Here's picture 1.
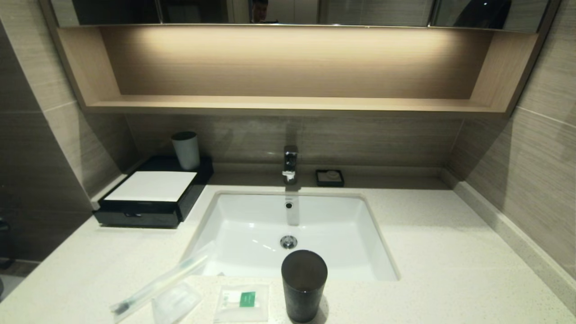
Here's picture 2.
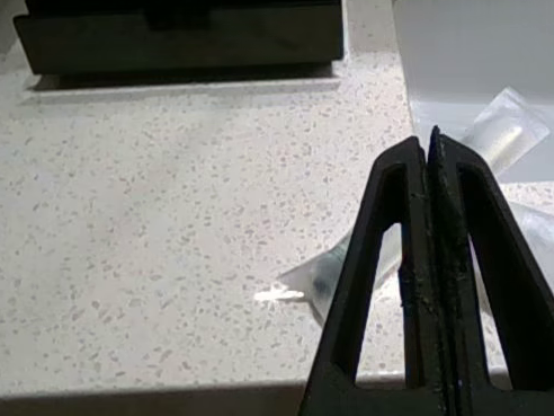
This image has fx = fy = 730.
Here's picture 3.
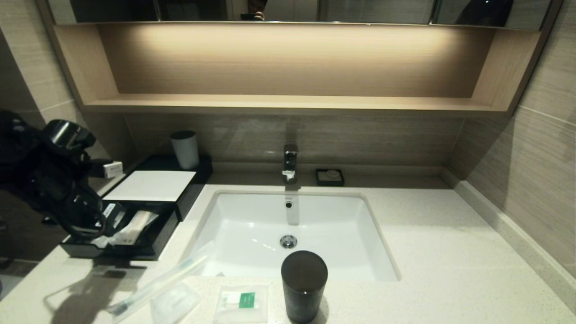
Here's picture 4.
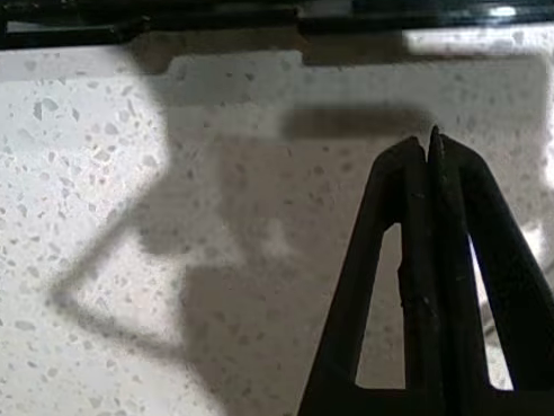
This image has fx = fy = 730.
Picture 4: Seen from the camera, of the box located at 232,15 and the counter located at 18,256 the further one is the counter.
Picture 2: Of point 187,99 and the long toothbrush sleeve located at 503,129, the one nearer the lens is the long toothbrush sleeve located at 503,129.
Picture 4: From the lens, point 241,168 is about 243 millimetres away.
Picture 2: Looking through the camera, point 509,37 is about 653 millimetres away.
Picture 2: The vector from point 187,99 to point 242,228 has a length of 140 millimetres.
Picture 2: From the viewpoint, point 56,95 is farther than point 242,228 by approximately 126 millimetres.
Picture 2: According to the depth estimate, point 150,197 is 424 millimetres from the camera.
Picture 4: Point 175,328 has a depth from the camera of 270 millimetres.
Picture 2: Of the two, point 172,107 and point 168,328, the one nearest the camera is point 168,328.
